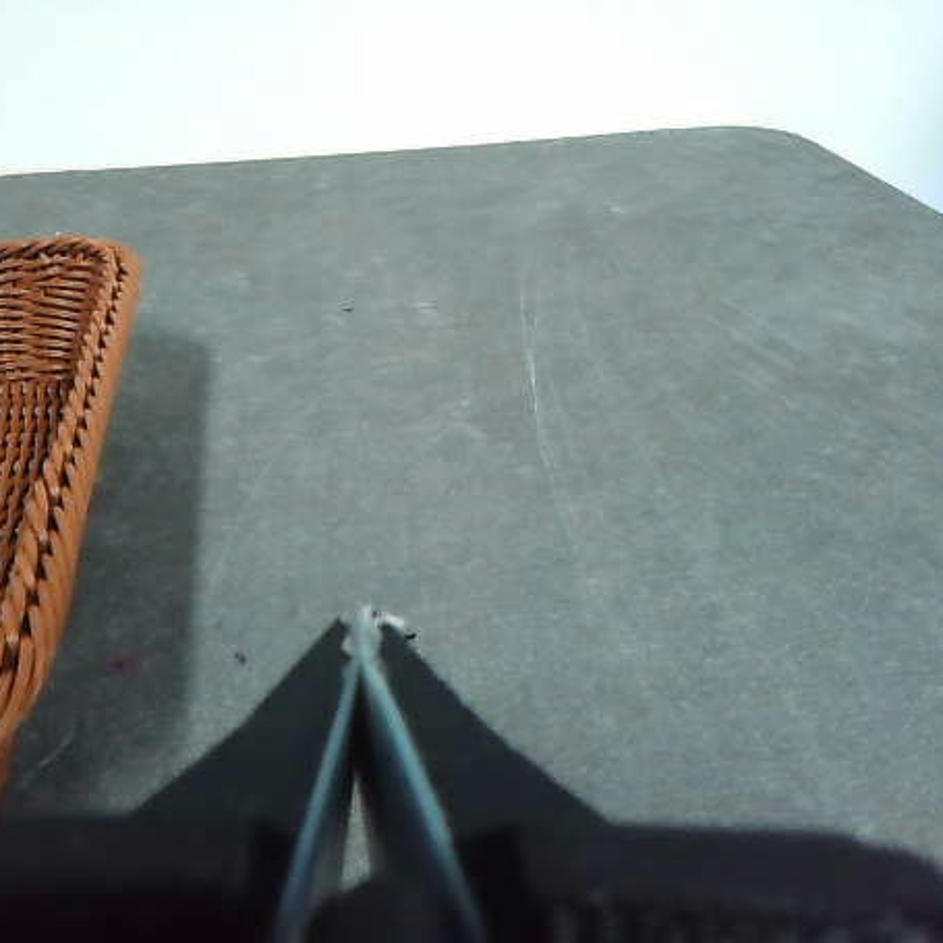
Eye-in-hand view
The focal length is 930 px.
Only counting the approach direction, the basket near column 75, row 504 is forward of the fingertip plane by 0.12 meters.
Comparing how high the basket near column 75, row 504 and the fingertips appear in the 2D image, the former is higher.
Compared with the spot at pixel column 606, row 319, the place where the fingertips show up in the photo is lower.
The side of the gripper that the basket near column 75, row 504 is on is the left.
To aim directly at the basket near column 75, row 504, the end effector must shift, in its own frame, down.
